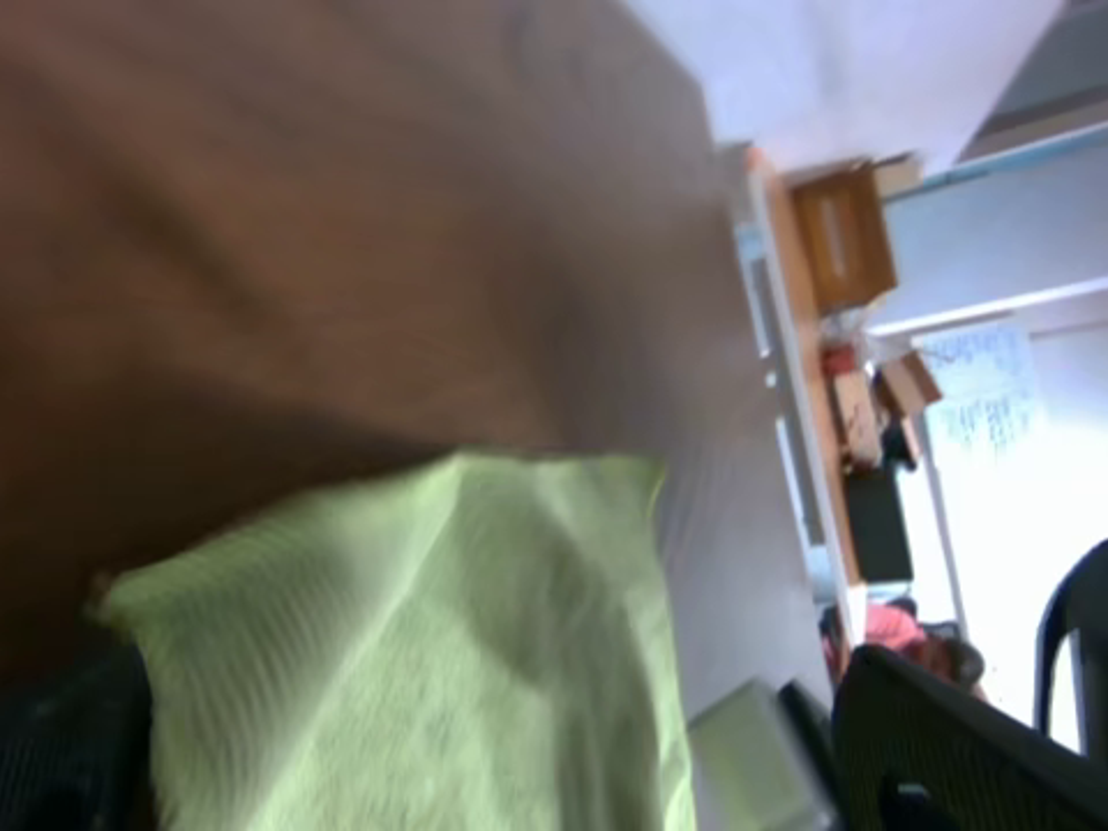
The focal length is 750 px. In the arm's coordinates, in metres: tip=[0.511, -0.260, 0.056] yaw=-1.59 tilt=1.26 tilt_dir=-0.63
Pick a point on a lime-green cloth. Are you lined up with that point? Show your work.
Lime-green cloth: at (405, 642)
Where the gripper would land if lowered straight down: (146, 697)
Error right in the picture: about 0.067 m
Error up in the picture: about 0.017 m
Picture right, in the arm's axes = (cos(yaw), sin(yaw)) = (cos(-1.59), sin(-1.59)) = (-0.019, -1.000)
Picture up, in the arm's axes = (-sin(yaw), cos(yaw)) = (1.000, -0.019)
Move = error right * picture right + error up * picture up = 0.067 * (-0.019, -1.000) + 0.017 * (1.000, -0.019) = (0.016, -0.067) m
Target = tip + move = (0.511, -0.260) + (0.016, -0.067) = (0.527, -0.327) m
Distance to move = sqrt(0.016^2 + (-0.067)^2) = 0.069 m
Lined up (within 0.02 m)? 0.069 >= 0.02, so no
